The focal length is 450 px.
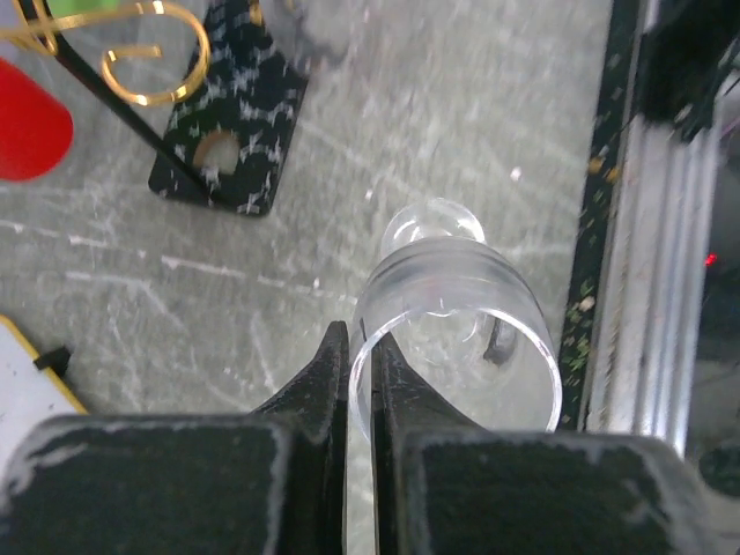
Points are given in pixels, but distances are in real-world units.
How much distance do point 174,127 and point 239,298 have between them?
21.0cm

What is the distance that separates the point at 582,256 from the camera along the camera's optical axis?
0.473 m

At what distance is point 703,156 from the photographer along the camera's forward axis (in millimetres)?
473

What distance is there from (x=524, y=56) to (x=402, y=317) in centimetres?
49.7

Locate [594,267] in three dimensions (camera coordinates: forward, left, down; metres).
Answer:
(0.471, -0.236, -0.013)

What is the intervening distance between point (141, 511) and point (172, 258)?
50.9 cm

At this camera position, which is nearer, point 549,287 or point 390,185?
point 549,287

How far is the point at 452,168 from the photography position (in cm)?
49.2

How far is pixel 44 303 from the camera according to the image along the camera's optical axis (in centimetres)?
49.6

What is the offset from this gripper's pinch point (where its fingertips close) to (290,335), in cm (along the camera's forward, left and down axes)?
(32.0, 8.2, 3.9)

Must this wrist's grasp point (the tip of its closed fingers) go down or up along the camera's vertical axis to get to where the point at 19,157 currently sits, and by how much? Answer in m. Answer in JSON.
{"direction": "up", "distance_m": 0.113}

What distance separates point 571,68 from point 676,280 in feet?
0.848

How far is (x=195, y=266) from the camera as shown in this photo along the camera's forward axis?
1.614ft

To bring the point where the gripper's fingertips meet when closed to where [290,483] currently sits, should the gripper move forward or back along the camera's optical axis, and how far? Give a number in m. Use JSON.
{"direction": "back", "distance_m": 0.118}

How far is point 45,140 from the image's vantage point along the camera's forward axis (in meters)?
0.351

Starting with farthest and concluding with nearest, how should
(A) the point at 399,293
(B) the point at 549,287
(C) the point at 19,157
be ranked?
(B) the point at 549,287 > (C) the point at 19,157 > (A) the point at 399,293

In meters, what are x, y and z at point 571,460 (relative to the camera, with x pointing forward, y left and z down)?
(0.033, -0.015, 0.013)

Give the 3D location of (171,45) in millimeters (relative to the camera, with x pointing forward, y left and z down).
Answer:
(550, 242, -288)

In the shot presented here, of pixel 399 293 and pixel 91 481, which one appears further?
pixel 399 293

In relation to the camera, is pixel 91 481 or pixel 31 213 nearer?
pixel 91 481

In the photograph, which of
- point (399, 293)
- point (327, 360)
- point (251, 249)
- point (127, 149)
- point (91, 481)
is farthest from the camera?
point (127, 149)

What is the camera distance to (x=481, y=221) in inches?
18.84

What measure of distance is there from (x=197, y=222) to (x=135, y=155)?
11.7 centimetres

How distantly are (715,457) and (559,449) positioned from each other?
53.9 centimetres

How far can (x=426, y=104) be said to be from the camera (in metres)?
0.510

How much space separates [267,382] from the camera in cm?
46.2

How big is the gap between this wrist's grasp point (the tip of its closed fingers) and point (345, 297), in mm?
325
